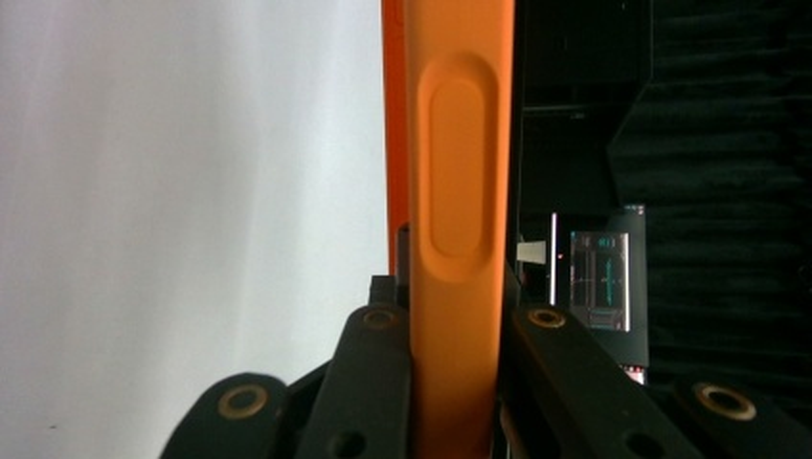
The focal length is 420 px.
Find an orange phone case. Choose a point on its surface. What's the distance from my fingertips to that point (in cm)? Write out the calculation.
Where the fingertips would meet: at (438, 253), depth ≈ 11.2 cm
Orange phone case: at (458, 31), depth ≈ 5.1 cm
Ahead = object depth - fingertip depth = 5.1 - 11.2 = -6.1 cm
Right of the fingertips ≈ -0.2 cm
Down from the fingertips ≈ -3.1 cm
Distance = sqrt(ahead^2 + right^2 + down^2) = sqrt((-6.1)^2 + (-0.2)^2 + (-3.1)^2) = 6.8 cm
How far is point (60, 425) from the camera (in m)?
0.112
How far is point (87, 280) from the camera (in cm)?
11.8
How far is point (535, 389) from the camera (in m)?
0.063
